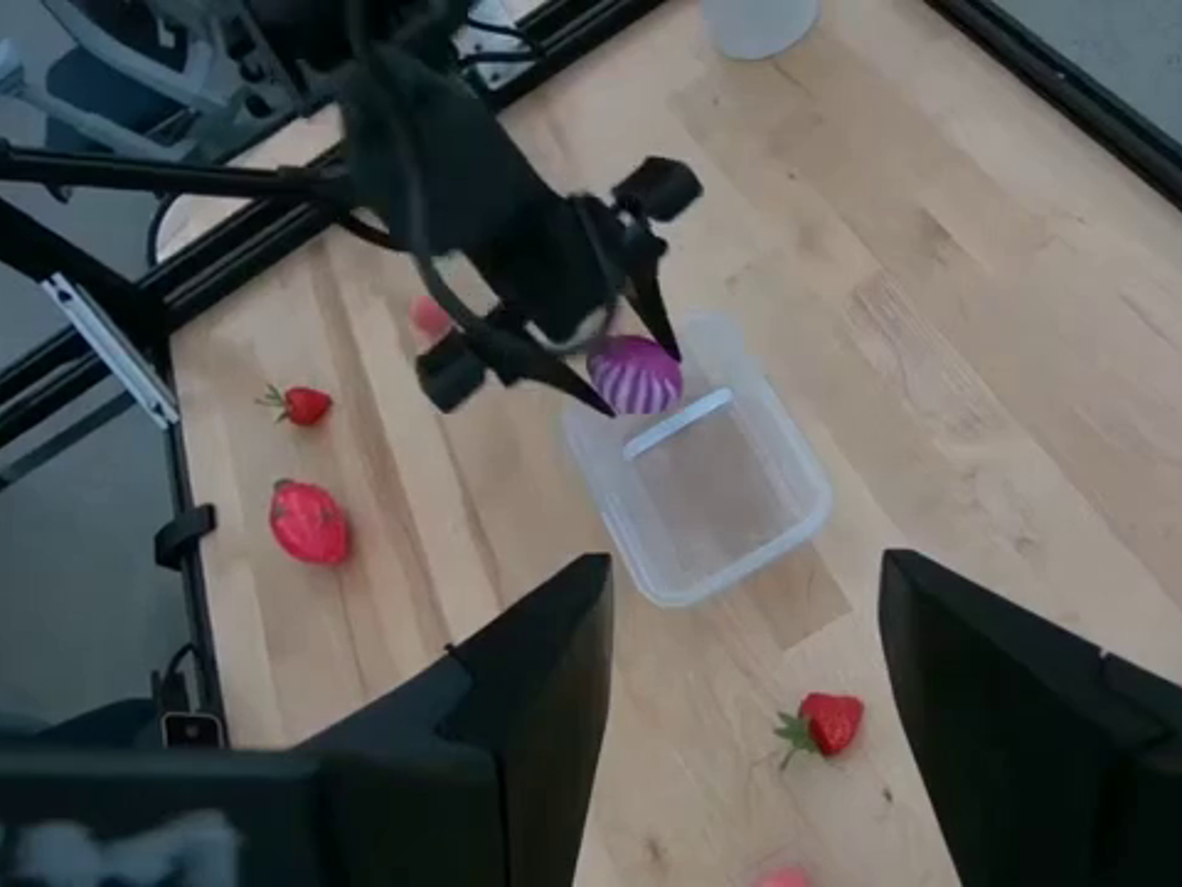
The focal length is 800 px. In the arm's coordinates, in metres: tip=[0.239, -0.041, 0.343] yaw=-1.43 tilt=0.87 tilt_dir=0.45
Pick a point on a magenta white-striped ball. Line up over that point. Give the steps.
Magenta white-striped ball: at (634, 373)
Where the gripper would land: (922, 770)
Offset right in the picture ≈ -0.122 m
Offset up in the picture ≈ 0.205 m
Picture right, in the arm's axes = (cos(yaw), sin(yaw)) = (cos(-1.43), sin(-1.43)) = (0.140, -0.990)
Picture up, in the arm's axes = (-sin(yaw), cos(yaw)) = (0.990, 0.140)
Move = offset right · picture right + offset up · picture up = -0.122 · (0.140, -0.990) + 0.205 · (0.990, 0.140) = (0.186, 0.149) m
Goal = tip + move = (0.239, -0.041) + (0.186, 0.149) = (0.425, 0.108) m
Distance to move = √(0.186² + 0.149²) = 0.238 m
Lined up already (within 0.02 m)? 0.238 ≥ 0.02, so no
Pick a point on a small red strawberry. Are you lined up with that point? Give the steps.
Small red strawberry: at (821, 728)
Where the gripper would land: (922, 770)
Offset right in the picture ≈ -0.047 m
Offset up in the picture ≈ 0.021 m
Picture right, in the arm's axes = (cos(yaw), sin(yaw)) = (cos(-1.43), sin(-1.43)) = (0.140, -0.990)
Picture up, in the arm's axes = (-sin(yaw), cos(yaw)) = (0.990, 0.140)
Move = offset right · picture right + offset up · picture up = -0.047 · (0.140, -0.990) + 0.021 · (0.990, 0.140) = (0.014, 0.049) m
Goal = tip + move = (0.239, -0.041) + (0.014, 0.049) = (0.253, 0.008) m
Distance to move = √(0.014² + 0.049²) = 0.051 m
Lined up (within 0.02 m)? 0.051 ≥ 0.02, so no
